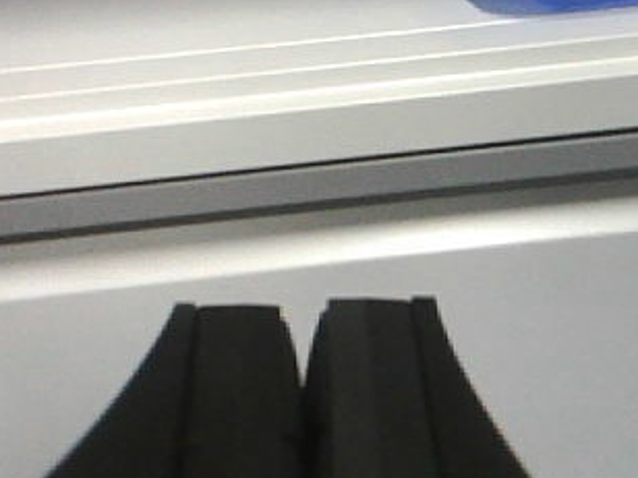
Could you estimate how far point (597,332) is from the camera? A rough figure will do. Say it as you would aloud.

nineteen inches

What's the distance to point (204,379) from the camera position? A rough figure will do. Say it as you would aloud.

four inches

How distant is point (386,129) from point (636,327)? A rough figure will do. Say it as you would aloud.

six inches

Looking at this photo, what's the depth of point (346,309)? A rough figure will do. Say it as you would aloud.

four inches

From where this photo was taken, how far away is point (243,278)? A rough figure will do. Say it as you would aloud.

eighteen inches

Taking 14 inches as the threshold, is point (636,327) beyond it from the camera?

yep

